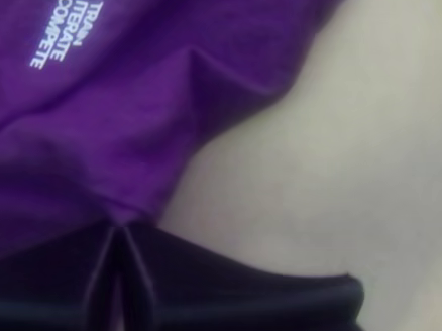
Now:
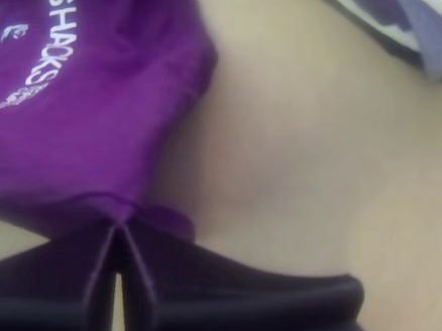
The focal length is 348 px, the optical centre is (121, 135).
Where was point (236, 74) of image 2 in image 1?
[378, 7]
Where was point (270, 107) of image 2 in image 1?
[409, 75]
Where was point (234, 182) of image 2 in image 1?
[336, 164]
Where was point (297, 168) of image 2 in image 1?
[413, 174]
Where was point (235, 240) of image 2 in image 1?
[305, 251]
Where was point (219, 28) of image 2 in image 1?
out of view
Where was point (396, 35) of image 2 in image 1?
out of view
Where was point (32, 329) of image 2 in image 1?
on the gripper
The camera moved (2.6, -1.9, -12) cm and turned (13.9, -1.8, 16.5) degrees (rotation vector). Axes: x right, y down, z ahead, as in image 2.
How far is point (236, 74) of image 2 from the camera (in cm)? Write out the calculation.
Same point in image 1: (378, 7)
Lens distortion: too large to triangulate
Estimated depth ≈ 26.8 cm
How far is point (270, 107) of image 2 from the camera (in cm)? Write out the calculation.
Same point in image 1: (409, 75)
Lens distortion: too large to triangulate
Estimated depth ≈ 25.8 cm
